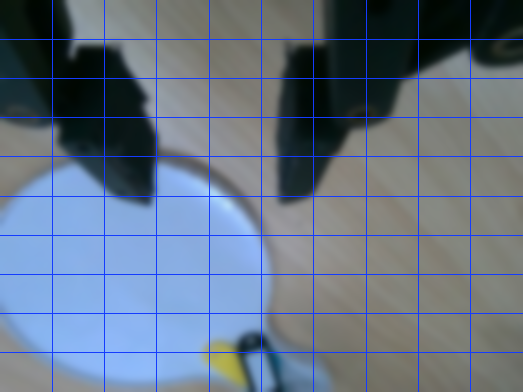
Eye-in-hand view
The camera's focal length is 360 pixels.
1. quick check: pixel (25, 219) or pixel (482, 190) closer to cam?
Of pixel (25, 219) and pixel (482, 190), the shallower in depth is pixel (25, 219).
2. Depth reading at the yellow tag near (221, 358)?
The range from the camera to the yellow tag near (221, 358) is 24.4 cm.
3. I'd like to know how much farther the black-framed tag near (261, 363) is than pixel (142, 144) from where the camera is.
The range offset of the black-framed tag near (261, 363) beyond pixel (142, 144) is 14.8 cm.
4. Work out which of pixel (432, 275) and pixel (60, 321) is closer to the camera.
For pixel (432, 275) versus pixel (60, 321), closer to the camera is pixel (60, 321).
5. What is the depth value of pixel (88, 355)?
Pixel (88, 355) sits 23.2 cm from the camera.
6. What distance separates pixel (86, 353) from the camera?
The distance between the lens and pixel (86, 353) is 23.1 cm.
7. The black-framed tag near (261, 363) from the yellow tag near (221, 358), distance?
Between the black-framed tag near (261, 363) and the yellow tag near (221, 358), the distance is 2.7 cm.
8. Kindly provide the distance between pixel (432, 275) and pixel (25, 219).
The distance separating pixel (432, 275) and pixel (25, 219) is roughly 26.1 cm.
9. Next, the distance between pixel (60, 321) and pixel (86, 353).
The distance of pixel (60, 321) from pixel (86, 353) is about 3.1 cm.
